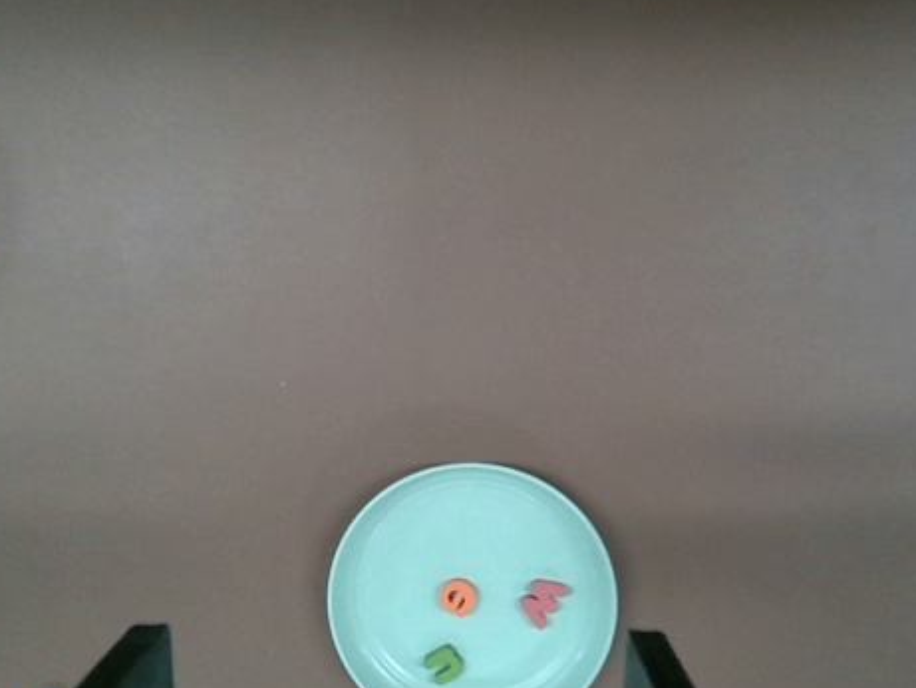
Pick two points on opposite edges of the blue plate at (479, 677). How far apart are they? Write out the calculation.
Real span ≈ 19.8 cm
Edges: (328, 602), (616, 602)
Span in the image = 616 - 328 = 288 px
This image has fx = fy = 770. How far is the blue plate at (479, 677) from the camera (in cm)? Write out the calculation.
Distance = focal length × real span / span in the image = 770 × 19.8 / 288 = 52.9 cm
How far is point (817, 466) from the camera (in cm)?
52.4
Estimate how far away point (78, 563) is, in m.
0.57
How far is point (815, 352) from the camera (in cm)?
51.8
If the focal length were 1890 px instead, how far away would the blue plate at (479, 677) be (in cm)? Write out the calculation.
Distance = focal length × real span / span in the image = 1890 × 19.8 / 288 = 129.9 cm
